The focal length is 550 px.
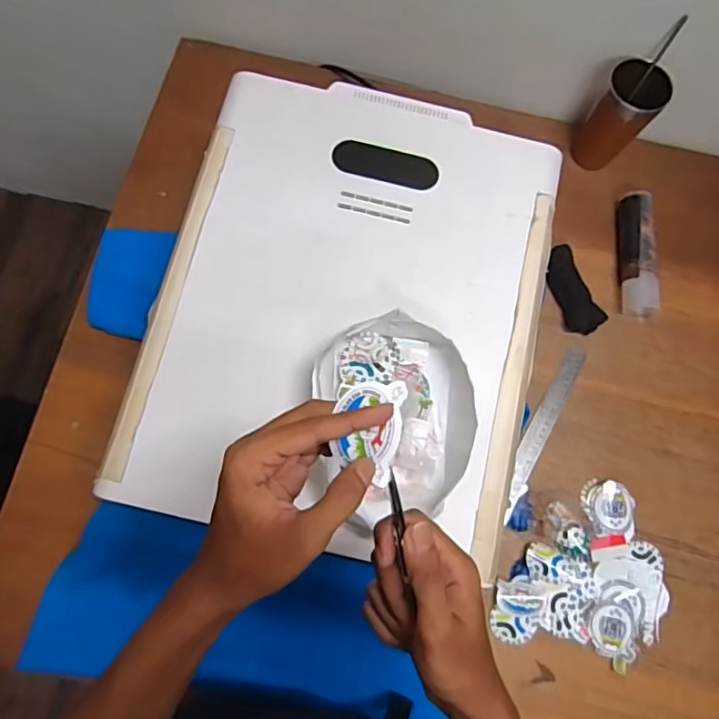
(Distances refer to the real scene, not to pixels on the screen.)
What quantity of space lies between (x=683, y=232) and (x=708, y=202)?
0.062m

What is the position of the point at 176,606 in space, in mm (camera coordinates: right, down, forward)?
(-107, 144, 322)

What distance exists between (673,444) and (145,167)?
841 millimetres

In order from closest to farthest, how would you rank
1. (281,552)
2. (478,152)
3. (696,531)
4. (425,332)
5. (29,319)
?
(281,552), (425,332), (478,152), (696,531), (29,319)

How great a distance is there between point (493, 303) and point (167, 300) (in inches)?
13.66

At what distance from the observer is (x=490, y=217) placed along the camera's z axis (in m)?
0.622

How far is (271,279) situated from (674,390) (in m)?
0.575

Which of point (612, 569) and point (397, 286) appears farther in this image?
point (612, 569)

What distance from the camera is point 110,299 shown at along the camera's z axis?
0.721 metres

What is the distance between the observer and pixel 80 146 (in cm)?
162.0

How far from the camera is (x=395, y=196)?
62.5cm

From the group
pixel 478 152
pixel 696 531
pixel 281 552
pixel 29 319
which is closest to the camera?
pixel 281 552

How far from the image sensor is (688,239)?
805 millimetres

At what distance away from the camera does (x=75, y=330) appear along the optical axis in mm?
719

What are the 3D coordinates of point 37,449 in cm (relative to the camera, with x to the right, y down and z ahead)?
(-39.6, 11.0, 67.9)

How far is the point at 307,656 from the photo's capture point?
2.172 ft

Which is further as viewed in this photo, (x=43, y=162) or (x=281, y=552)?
(x=43, y=162)

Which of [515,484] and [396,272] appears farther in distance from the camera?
[515,484]

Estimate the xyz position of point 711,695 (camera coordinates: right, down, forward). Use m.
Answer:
(0.432, 0.413, 0.678)

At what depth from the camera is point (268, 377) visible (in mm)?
556

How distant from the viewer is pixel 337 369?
21.99 inches

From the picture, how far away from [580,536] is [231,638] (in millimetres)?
441

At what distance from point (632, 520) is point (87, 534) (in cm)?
66.5
